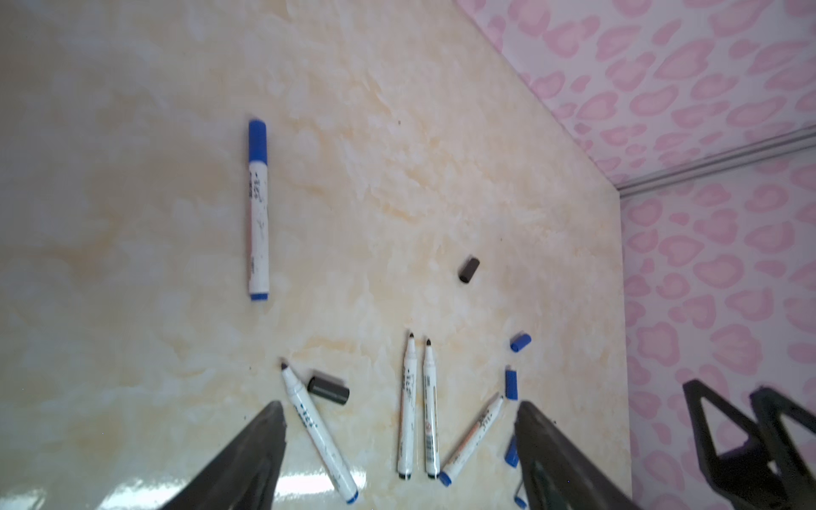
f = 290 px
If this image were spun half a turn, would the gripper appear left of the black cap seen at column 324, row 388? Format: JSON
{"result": "yes"}

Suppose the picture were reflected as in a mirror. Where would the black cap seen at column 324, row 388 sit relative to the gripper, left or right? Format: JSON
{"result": "right"}

